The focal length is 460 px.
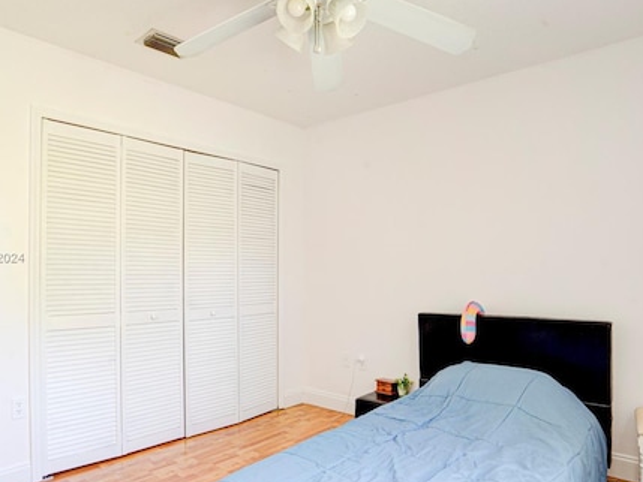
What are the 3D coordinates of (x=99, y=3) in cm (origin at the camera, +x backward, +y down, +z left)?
(-232, -118, 111)

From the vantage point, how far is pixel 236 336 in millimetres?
3707

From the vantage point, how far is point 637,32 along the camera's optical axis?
265cm

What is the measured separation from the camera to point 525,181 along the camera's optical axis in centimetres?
310

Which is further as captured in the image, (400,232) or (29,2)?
(400,232)

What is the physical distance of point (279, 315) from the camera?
13.4 feet

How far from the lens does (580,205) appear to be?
288 centimetres

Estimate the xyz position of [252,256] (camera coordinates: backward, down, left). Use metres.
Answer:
(-3.89, 0.14, 0.59)

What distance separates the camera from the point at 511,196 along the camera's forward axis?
315cm

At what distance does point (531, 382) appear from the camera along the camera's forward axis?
250cm

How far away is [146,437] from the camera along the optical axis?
3086 mm

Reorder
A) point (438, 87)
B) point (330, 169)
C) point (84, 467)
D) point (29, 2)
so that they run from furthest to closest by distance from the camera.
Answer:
point (330, 169) > point (438, 87) > point (84, 467) > point (29, 2)

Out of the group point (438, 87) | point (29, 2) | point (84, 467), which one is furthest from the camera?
point (438, 87)

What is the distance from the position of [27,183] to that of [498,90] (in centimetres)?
304

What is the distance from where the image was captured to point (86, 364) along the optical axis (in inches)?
111

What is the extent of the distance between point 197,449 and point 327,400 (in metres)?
1.33

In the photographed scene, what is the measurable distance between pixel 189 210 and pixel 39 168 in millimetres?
1017

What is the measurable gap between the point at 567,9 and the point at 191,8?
1.91 m

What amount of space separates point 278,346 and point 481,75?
2682 millimetres

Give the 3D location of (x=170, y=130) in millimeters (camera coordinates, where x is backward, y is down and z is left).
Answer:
(-3330, -788, 1093)

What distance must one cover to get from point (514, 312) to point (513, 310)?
0.5 inches

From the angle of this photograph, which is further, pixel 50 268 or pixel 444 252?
pixel 444 252
